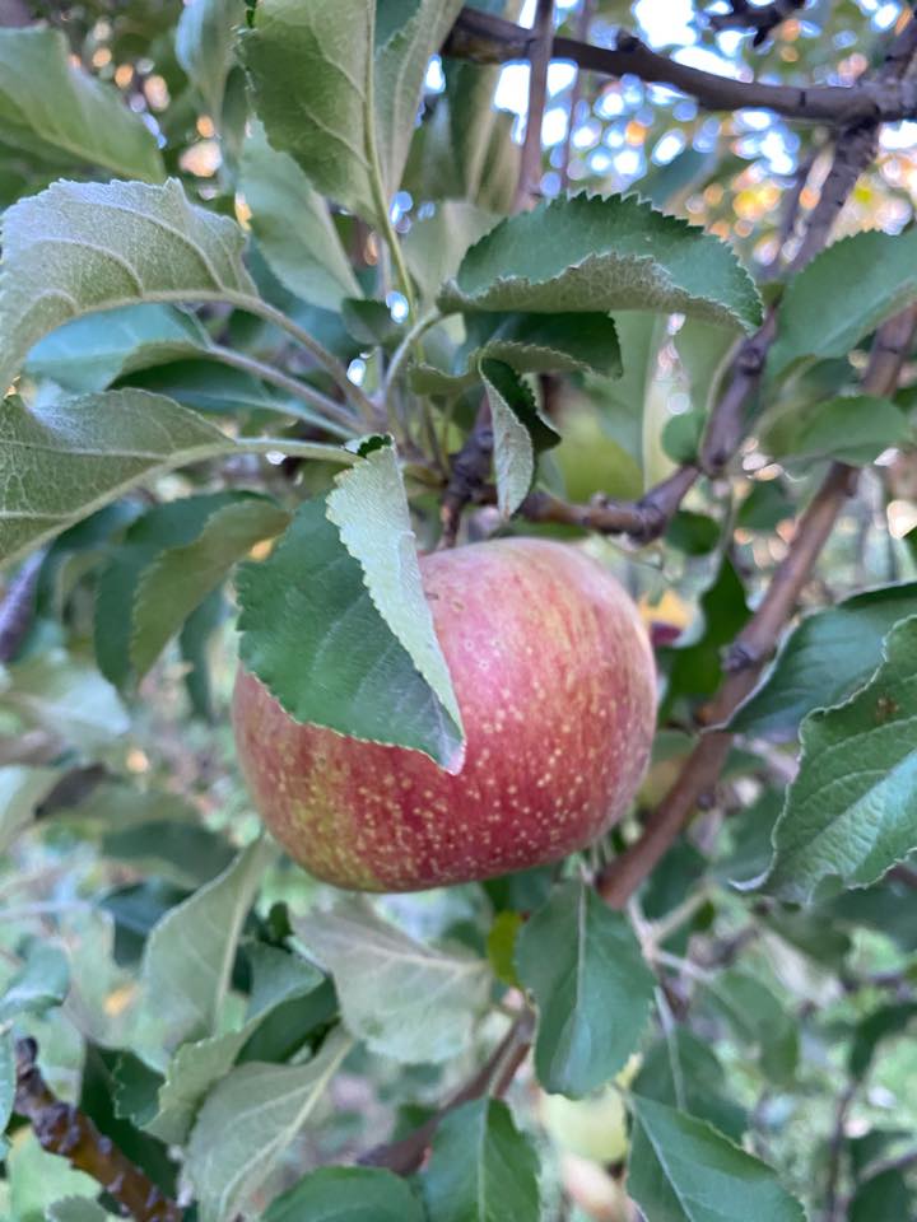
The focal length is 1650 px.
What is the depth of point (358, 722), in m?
0.26
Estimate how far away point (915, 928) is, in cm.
44.4
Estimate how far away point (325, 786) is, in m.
0.31
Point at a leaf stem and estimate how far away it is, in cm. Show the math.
Pixel: (310, 349)
Edge pixels: (238, 293), (375, 410)
Size in pixels = sqrt((375 - 238)^2 + (410 - 293)^2) = 180 px
Actual size: about 3.6 cm
Depth = focal length * actual size / size in pixels = 1650 * 3.6 / 180 = 33.0 cm
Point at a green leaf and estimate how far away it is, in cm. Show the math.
Pixel: (603, 264)
Edge pixels: (465, 259), (745, 271)
Size in pixels = sqrt((745 - 465)^2 + (271 - 259)^2) = 280 px
Actual size: about 4.8 cm
Depth = focal length * actual size / size in pixels = 1650 * 4.8 / 280 = 28.3 cm
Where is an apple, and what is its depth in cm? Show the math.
Pixel: (516, 730)
Edge pixels: (291, 852), (642, 626)
Size in pixels = sqrt((642 - 291)^2 + (852 - 626)^2) = 417 px
Actual size: about 7.9 cm
Depth = focal length * actual size / size in pixels = 1650 * 7.9 / 417 = 31.3 cm
